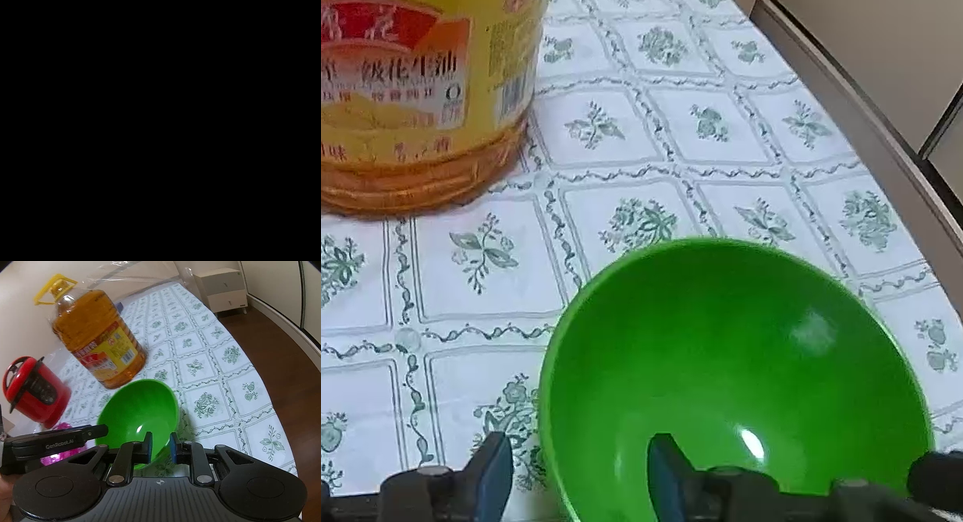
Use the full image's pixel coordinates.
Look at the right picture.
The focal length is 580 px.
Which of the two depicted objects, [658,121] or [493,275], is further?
[658,121]

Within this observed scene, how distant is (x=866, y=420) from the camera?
218 millimetres

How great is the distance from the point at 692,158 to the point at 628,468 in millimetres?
231

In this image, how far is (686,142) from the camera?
0.393 m

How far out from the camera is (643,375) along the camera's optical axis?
0.726 feet

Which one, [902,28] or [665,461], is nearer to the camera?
[665,461]

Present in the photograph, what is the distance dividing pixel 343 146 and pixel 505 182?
0.328 ft

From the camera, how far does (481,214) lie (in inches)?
12.17

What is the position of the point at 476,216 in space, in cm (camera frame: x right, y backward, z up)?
(-8.9, -30.7, 2.5)

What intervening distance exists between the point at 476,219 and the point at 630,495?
0.174m

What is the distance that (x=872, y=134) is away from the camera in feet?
4.499

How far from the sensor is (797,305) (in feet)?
0.772

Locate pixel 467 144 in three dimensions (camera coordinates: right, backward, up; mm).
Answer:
(-89, -289, 61)

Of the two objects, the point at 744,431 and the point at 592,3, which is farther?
the point at 592,3

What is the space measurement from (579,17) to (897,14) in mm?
1127

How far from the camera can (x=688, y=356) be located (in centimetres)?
23.2

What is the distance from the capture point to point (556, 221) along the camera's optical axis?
31.9 centimetres
